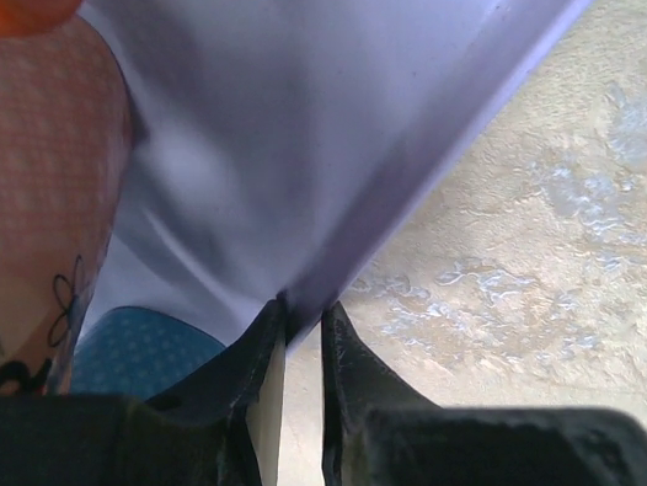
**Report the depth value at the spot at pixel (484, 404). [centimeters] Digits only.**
19.1

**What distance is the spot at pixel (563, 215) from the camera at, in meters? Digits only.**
0.116

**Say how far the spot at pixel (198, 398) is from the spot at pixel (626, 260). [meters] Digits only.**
0.114

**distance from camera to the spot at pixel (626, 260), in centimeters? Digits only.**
12.5

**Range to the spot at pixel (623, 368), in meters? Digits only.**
0.163

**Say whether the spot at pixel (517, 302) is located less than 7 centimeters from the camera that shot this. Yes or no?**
No.

